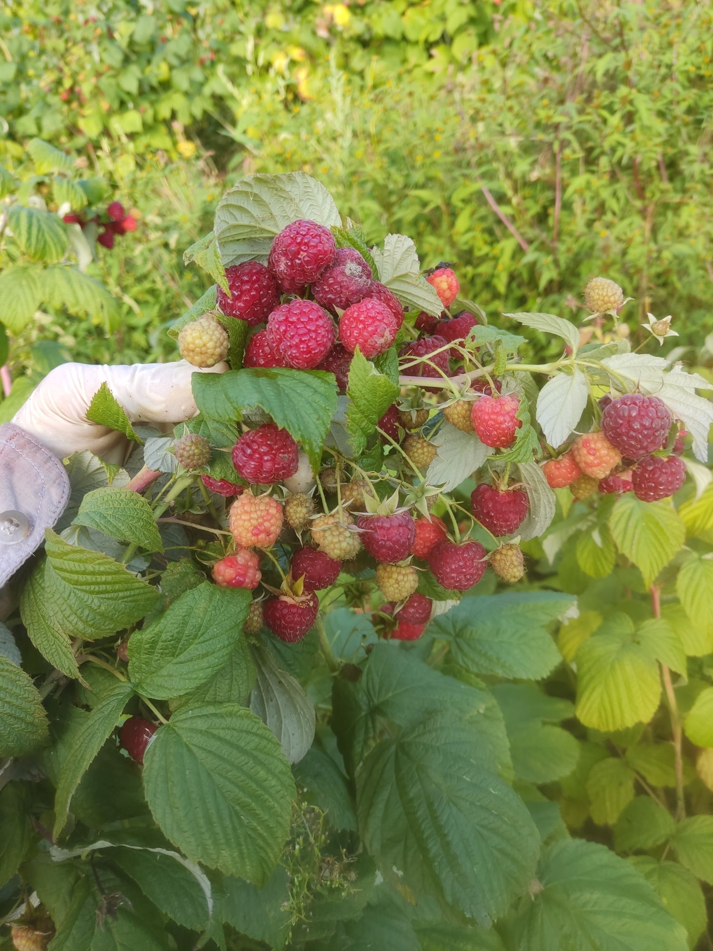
| farther item, the serrated green leaf at [446, 819] vs the ripe red raspberry at [636, 424] | serrated green leaf |
| the ripe red raspberry at [636, 424]_width (millimeters) | 21 |
| the thorny stem at [672, 714] span across (millimeters) | 6 |
